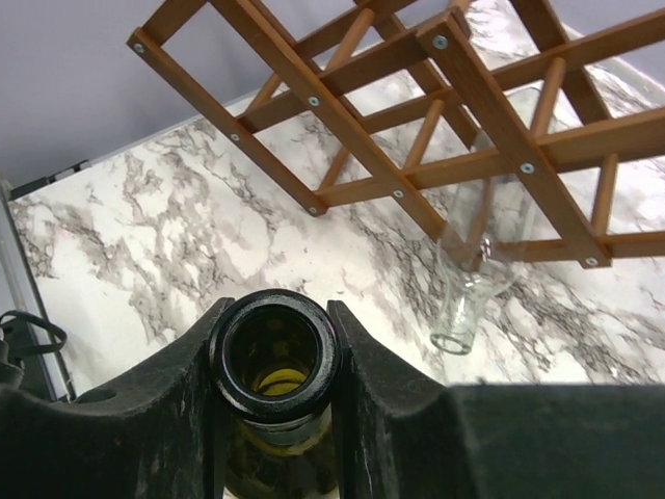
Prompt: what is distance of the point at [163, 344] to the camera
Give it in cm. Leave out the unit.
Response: 38.8

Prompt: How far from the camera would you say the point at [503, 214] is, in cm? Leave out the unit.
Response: 39.4

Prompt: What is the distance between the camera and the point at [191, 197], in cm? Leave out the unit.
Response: 46.8

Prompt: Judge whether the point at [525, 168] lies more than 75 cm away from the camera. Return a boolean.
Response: False

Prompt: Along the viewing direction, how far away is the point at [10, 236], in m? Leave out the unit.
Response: 0.437

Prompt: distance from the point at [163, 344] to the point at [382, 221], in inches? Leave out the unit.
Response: 9.5

